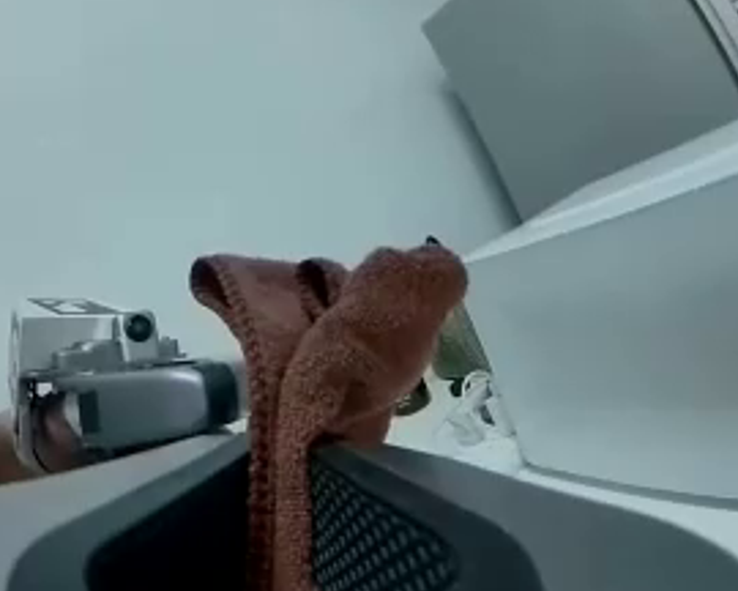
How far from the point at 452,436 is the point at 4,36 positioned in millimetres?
1116

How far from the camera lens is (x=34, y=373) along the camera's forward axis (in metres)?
0.187

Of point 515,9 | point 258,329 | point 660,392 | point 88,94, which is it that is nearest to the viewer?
point 258,329

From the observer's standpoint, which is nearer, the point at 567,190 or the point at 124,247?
the point at 124,247

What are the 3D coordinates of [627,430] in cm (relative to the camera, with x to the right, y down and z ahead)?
(23.1, 12.4, 34.9)

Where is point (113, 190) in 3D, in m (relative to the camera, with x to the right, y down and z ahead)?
(-0.459, -0.182, 0.638)

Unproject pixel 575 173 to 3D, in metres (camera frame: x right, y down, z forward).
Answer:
(0.426, -0.235, 0.796)

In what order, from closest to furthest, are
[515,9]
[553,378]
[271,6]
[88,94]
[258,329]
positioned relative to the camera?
1. [258,329]
2. [553,378]
3. [88,94]
4. [515,9]
5. [271,6]

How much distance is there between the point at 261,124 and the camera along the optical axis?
785 mm

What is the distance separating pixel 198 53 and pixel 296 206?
1.334ft

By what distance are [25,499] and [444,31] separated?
3.393 ft

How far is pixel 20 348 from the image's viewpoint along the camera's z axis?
18.6cm

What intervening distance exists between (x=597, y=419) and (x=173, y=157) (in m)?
0.763

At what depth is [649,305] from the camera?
11.27 inches

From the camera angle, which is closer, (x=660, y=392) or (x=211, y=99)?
(x=660, y=392)

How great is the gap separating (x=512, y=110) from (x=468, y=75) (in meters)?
0.131

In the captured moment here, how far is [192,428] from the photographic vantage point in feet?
0.486

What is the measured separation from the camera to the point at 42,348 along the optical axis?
19.5 centimetres

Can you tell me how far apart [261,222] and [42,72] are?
1.814 ft

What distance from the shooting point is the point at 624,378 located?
33.0cm

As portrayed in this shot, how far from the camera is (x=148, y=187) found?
669mm

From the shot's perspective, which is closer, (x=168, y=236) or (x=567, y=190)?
(x=168, y=236)

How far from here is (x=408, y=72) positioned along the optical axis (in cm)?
98.8
